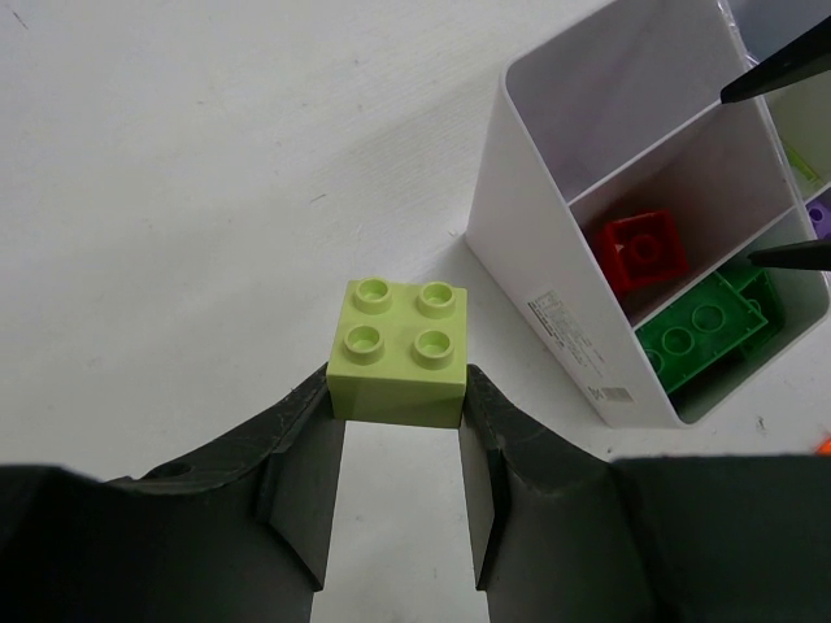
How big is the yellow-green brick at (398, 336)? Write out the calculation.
Actual span ≈ 3.6 cm
Edge pixels: (393, 423), (402, 283)
Span in the image = √((402 - 393)² + (423 - 283)²) = 140 px
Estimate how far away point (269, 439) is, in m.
0.09
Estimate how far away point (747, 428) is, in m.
0.28
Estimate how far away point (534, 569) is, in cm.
6.1
